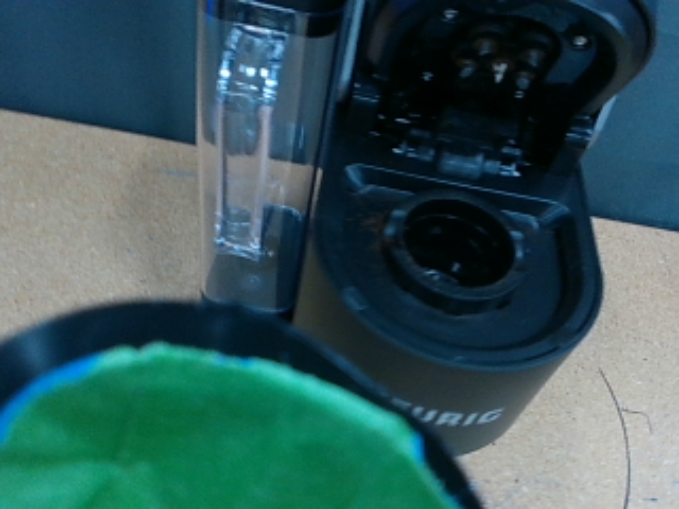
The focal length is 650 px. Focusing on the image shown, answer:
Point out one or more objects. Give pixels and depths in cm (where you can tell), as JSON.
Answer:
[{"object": "machine", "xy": [457, 319], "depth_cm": 24.7}, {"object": "green-topped pod", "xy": [202, 435]}]

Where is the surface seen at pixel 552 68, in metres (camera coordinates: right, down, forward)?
(0.080, -0.073, 0.257)

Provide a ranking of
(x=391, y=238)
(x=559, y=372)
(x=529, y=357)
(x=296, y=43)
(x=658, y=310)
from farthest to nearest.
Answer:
(x=658, y=310) → (x=559, y=372) → (x=296, y=43) → (x=391, y=238) → (x=529, y=357)

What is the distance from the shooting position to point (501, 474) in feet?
1.621

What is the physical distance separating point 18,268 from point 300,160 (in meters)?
0.283

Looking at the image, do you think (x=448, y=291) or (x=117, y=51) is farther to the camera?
(x=117, y=51)

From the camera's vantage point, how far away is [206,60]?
33.7 cm

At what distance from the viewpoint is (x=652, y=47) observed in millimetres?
233

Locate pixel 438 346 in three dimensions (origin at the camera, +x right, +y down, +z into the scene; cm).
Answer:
(3.1, 3.3, 22.8)

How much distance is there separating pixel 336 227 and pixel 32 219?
41.4 cm

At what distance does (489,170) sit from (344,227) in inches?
3.02

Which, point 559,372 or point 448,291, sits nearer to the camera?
point 448,291

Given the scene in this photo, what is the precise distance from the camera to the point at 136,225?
586 millimetres

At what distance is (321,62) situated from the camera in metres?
0.348

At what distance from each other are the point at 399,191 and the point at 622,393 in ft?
1.230

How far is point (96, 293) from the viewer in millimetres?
534

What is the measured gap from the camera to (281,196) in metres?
0.427

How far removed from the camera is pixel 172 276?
1.826 ft
